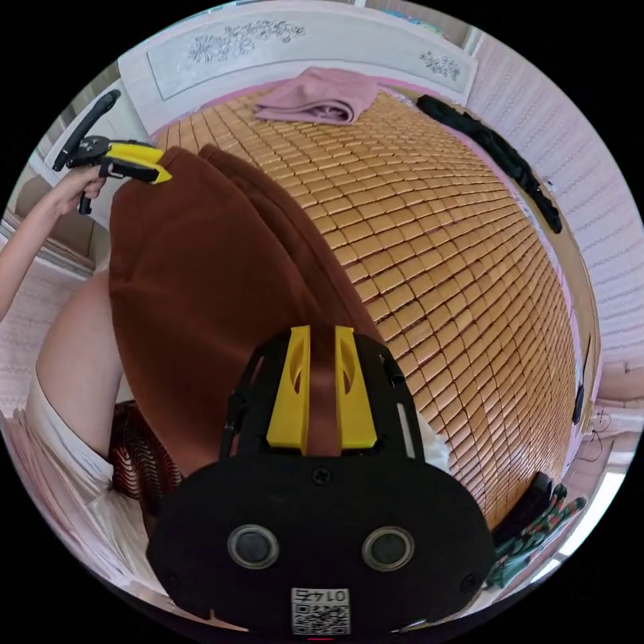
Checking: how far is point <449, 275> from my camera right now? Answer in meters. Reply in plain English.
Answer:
The estimated depth of point <449, 275> from the camera is 0.224 meters.
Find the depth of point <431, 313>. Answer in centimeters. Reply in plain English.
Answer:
Along the camera's viewing axis, point <431, 313> is 21.2 centimeters out.
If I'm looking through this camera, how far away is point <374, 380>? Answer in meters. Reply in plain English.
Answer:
The estimated depth of point <374, 380> from the camera is 0.080 meters.
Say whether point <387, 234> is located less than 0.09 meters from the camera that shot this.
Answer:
no
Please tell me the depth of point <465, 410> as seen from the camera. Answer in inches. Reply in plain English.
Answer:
The camera is separated from point <465, 410> by 8.0 inches.
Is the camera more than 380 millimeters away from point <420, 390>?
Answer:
no
